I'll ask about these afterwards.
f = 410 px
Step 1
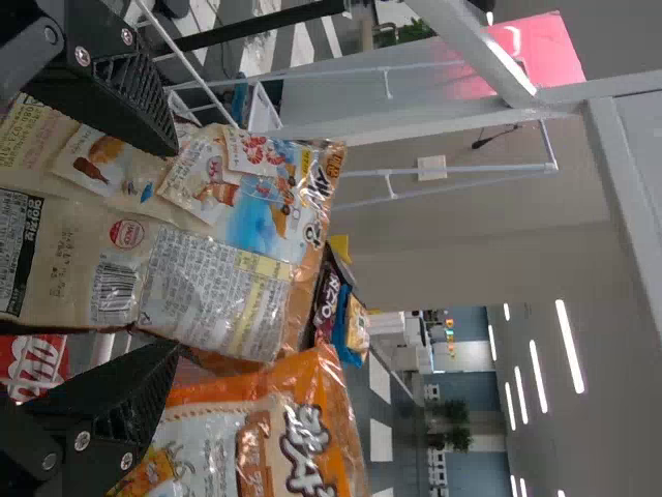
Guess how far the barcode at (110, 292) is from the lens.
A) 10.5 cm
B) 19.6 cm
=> B
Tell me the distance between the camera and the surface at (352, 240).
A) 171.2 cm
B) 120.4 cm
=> A
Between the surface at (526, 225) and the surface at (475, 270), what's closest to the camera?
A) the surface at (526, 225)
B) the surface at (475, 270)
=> A
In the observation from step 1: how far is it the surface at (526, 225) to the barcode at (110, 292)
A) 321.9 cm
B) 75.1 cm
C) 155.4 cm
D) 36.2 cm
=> C
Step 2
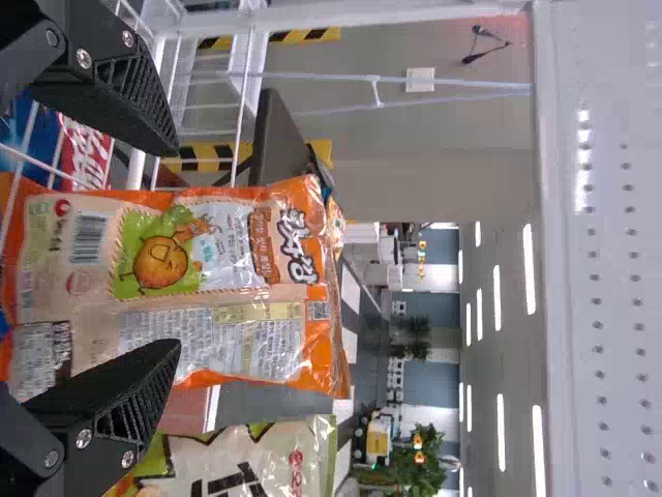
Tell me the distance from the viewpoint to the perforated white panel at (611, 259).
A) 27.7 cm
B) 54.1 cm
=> A
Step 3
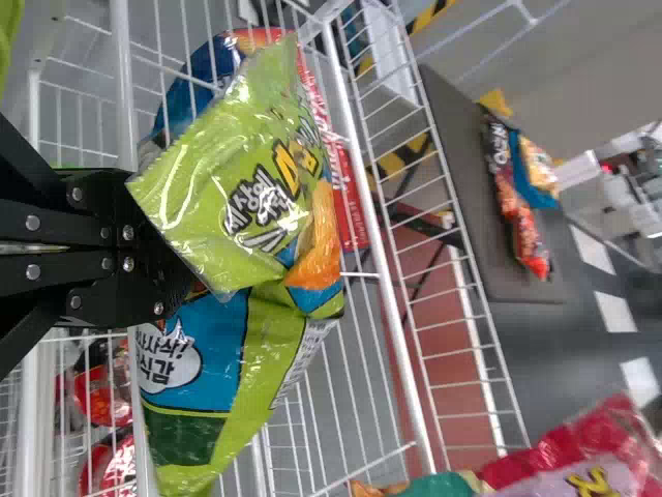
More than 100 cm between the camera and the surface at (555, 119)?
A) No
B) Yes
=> B
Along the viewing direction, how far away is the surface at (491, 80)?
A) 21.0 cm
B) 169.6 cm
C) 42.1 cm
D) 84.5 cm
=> B
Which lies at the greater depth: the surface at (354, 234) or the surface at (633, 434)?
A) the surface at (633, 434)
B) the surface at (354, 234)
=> B
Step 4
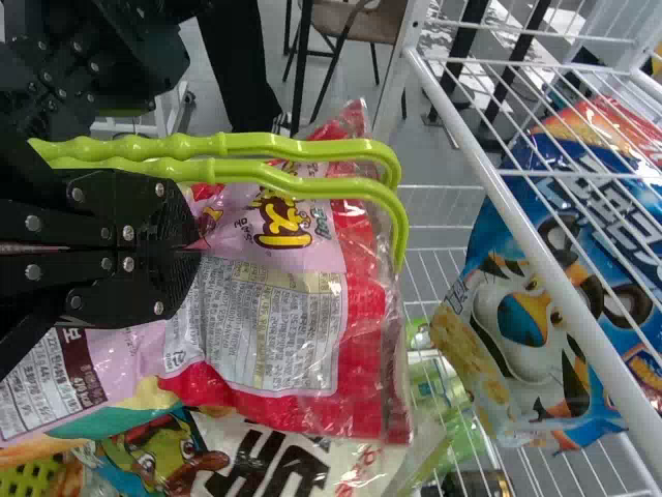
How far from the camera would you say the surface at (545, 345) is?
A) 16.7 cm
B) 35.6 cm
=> B
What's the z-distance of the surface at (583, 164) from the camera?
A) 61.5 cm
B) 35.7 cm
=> B
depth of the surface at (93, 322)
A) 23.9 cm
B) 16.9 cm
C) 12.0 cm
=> C
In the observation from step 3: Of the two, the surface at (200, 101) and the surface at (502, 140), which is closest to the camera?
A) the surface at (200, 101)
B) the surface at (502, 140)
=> A
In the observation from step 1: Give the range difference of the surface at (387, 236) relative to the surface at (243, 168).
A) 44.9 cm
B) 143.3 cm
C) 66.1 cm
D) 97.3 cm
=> B
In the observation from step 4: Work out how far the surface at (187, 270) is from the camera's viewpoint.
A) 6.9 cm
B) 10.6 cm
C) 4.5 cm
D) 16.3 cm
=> D
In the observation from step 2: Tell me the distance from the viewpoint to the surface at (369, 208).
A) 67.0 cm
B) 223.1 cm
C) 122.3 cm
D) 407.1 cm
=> B
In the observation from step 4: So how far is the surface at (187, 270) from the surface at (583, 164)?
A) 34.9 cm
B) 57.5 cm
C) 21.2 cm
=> A
